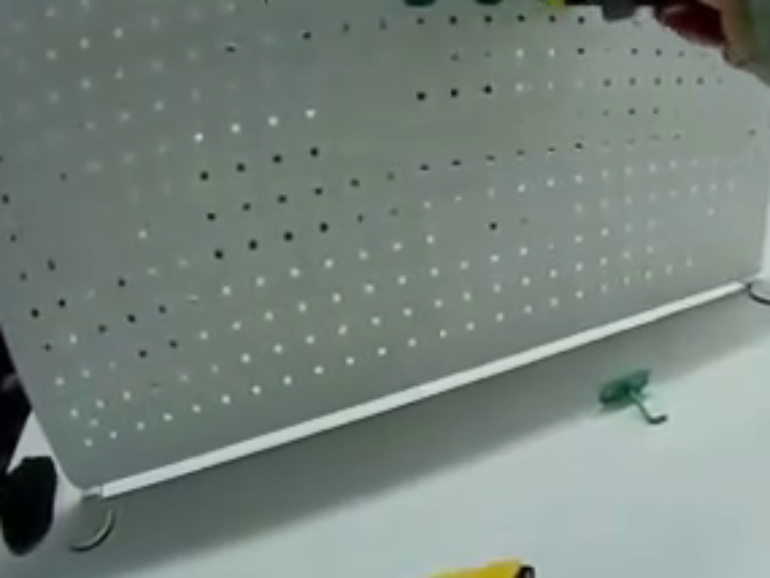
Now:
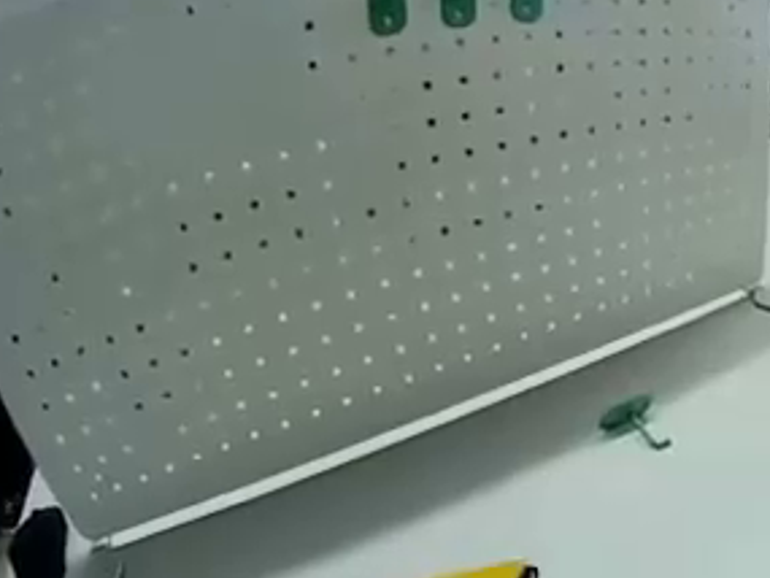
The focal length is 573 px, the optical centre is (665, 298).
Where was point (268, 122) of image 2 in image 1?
[298, 80]
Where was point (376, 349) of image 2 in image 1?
[384, 311]
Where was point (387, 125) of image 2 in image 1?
[412, 92]
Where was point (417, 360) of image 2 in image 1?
[422, 325]
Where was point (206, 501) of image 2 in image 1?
[202, 454]
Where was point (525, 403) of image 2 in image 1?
[525, 376]
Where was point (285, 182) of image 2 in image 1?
[309, 139]
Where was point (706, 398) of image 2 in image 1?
[702, 379]
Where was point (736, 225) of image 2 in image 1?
[737, 217]
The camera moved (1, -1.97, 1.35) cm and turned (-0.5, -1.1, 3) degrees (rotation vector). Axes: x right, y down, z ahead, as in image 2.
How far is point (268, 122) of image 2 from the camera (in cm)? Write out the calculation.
Match in image 1: (298, 80)
Lens distortion: too large to triangulate
Estimated depth ~ 27.1 cm
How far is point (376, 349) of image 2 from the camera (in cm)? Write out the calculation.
Match in image 1: (384, 311)
Lens distortion: too large to triangulate
Estimated depth ~ 37.0 cm
